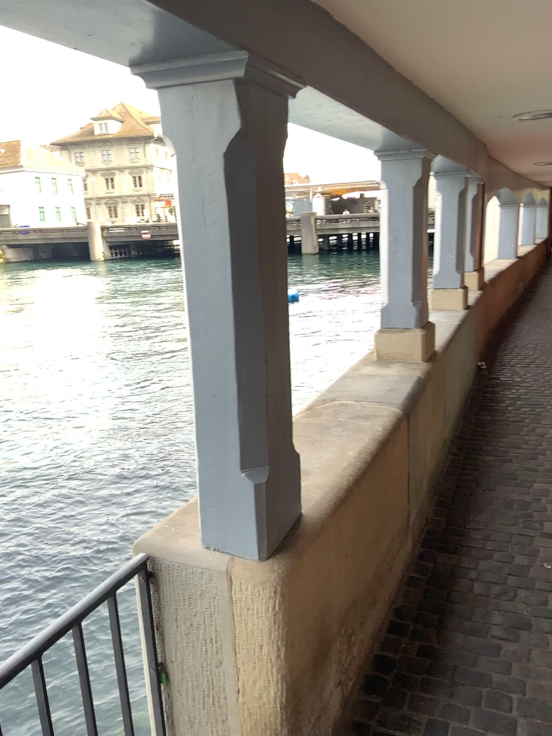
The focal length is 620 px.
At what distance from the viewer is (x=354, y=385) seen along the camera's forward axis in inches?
119

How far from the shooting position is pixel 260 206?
1.40 meters

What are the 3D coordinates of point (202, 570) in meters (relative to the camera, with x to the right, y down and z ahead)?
(-0.19, 0.51, 1.58)

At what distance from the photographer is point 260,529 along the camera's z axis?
154 centimetres

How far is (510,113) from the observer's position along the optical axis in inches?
149

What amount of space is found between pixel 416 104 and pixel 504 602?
2.18 meters

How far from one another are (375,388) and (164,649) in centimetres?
164

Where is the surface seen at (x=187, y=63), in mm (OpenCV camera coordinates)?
(-174, -603, 1222)

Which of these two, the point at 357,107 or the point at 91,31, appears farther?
the point at 357,107

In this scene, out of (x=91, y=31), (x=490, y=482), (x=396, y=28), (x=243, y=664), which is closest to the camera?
(x=91, y=31)

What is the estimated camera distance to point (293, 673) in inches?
65.7

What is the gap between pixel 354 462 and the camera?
214 cm

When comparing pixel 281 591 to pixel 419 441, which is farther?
pixel 419 441

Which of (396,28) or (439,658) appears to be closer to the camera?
(396,28)

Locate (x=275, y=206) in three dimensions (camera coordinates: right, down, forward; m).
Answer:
(0.00, -0.37, 1.44)

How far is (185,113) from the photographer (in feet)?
4.47

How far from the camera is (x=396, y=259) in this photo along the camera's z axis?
11.0 ft

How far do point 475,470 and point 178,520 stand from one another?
8.17 ft

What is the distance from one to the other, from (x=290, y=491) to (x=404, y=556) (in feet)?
4.51

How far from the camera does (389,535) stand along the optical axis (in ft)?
8.73

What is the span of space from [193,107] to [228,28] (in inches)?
7.7

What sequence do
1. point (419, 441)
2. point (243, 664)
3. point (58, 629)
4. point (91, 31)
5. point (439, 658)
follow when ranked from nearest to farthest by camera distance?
point (91, 31) < point (58, 629) < point (243, 664) < point (439, 658) < point (419, 441)

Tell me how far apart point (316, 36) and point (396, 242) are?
1.81 metres
